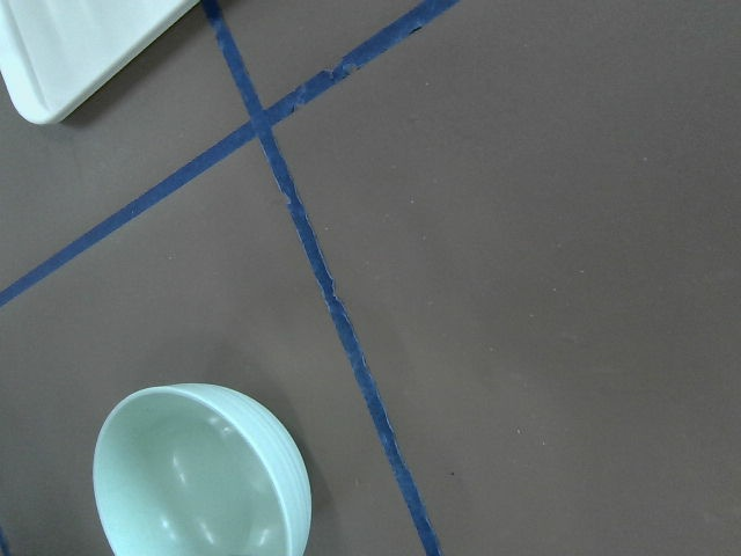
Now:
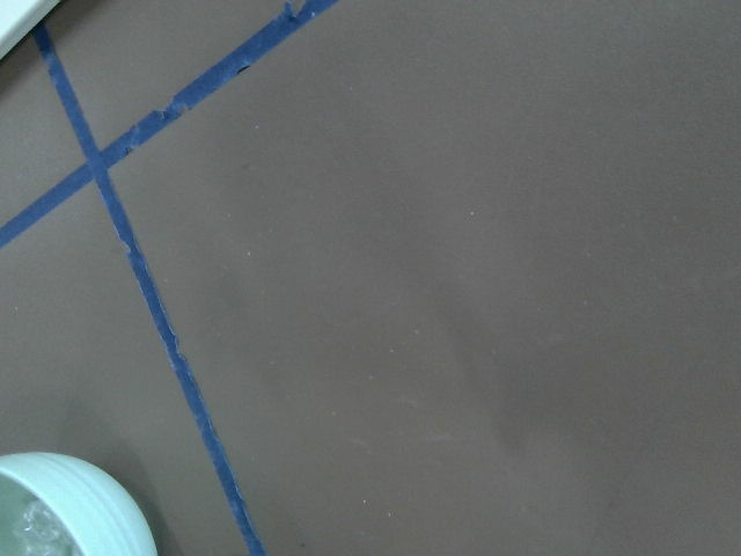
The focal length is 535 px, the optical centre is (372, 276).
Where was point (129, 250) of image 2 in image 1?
[289, 202]
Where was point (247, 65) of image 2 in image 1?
[419, 26]
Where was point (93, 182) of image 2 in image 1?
[256, 139]
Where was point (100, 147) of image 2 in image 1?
[264, 106]
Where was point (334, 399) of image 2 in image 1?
[491, 336]
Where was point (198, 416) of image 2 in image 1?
[351, 354]
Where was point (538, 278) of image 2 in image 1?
[709, 219]
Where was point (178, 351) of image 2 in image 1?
[335, 294]
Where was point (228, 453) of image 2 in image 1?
[380, 388]
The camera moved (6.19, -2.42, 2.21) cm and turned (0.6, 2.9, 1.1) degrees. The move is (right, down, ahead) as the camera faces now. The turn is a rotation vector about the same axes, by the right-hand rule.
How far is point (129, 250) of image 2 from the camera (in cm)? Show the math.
In image 1: (289, 202)
Lens distortion: small
Corrected for the turn = (289, 202) rotated by (-0.6, -2.9, -1.1) degrees = (260, 209)
Disparity in x = 260 - 129 = 131 px
Pixels from centre = 260 - 372 = -112 px
Depth = (focal length · move right - pixels from centre · move ahead) / disparity = (535 · 6.19 - (-112) · 2.21) / 131 = (3311.65 - (-247.52)) / 131 = 3559.17 / 131 = 27.2 cm
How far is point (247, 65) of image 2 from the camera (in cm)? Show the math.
In image 1: (419, 26)
Lens distortion: small
Corrected for the turn = (419, 26) rotated by (-0.6, -2.9, -1.1) degrees = (387, 33)
Disparity in x = 387 - 247 = 140 px
Pixels from centre = 387 - 372 = 15 px
Depth = (focal length · move right - pixels from centre · move ahead) / disparity = (535 · 6.19 - 15 · 2.21) / 140 = (3311.65 - 33.15) / 140 = 3278.5 / 140 = 23.4 cm
